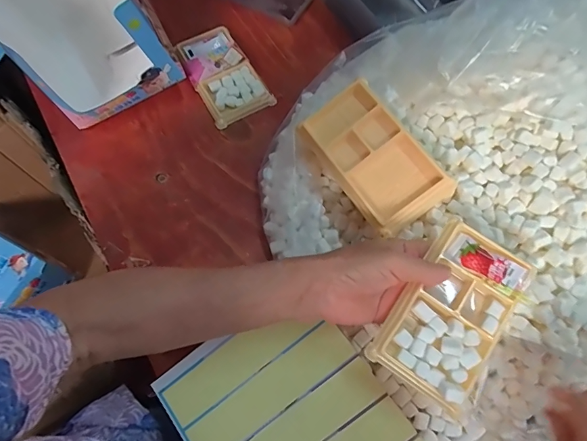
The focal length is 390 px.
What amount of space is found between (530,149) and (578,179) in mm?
47

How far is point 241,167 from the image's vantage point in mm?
458

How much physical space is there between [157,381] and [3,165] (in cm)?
50.3

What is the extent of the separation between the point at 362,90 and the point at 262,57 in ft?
0.681

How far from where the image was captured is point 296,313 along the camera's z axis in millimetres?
300

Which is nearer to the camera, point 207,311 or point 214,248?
point 207,311

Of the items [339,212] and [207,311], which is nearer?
[207,311]

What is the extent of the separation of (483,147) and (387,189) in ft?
0.380

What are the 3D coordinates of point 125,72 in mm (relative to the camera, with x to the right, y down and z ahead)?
(-226, -199, 525)

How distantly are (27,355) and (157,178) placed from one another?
0.245m

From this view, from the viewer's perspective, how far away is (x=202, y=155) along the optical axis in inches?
18.33

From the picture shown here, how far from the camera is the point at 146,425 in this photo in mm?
417

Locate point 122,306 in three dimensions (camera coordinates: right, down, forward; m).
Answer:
(-0.127, 0.064, 0.289)

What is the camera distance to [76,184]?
1.465 feet

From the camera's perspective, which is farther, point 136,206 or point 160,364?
point 136,206

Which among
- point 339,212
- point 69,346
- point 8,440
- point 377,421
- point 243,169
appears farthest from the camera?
point 243,169

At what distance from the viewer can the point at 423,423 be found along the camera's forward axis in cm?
33.9

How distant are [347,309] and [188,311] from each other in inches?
4.68

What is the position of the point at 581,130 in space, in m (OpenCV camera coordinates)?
(0.257, -0.080, 0.347)

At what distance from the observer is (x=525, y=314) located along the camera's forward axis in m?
0.334

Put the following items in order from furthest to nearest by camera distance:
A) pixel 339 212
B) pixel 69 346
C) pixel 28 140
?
pixel 28 140 → pixel 339 212 → pixel 69 346

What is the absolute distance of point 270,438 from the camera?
349 millimetres

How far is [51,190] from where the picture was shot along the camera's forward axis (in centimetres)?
72.8
